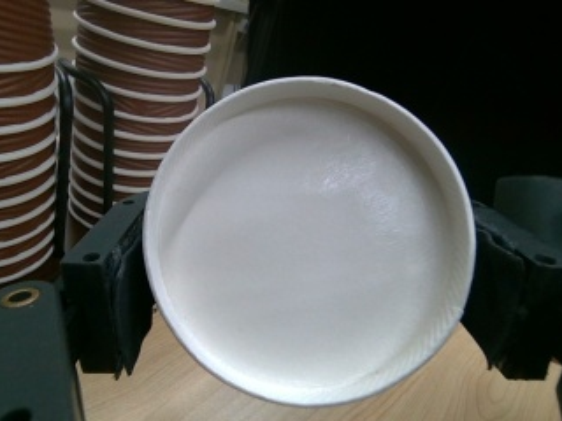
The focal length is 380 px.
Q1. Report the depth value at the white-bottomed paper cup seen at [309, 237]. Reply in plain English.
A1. Somewhere near 9.0 centimeters.

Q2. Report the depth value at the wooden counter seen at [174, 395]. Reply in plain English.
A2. Somewhere near 21.2 centimeters.

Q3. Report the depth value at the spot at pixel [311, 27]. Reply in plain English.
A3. Somewhere near 148.3 centimeters.

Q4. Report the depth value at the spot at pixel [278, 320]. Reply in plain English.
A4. Somewhere near 8.6 centimeters.

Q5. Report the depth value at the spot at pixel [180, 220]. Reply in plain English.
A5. Somewhere near 8.6 centimeters.

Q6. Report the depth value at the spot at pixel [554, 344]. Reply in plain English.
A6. Somewhere near 7.7 centimeters.

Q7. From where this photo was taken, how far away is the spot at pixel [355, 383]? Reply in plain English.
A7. About 7.9 centimeters from the camera.

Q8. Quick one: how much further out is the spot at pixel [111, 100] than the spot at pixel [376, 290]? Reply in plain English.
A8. Something like 14.0 centimeters.

